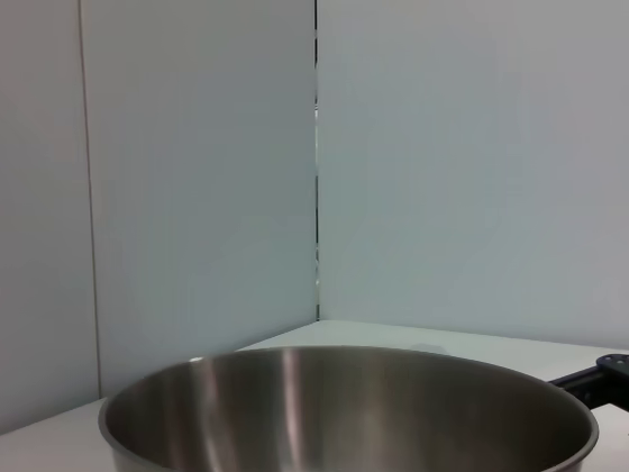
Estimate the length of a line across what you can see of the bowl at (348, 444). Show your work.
Physical size ≈ 17.7 cm
Edges: (108, 442), (595, 442)
Size in pixels = 595 − 108 = 487 px
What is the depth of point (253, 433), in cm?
39.6
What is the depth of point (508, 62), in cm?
76.9
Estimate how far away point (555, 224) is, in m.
0.77
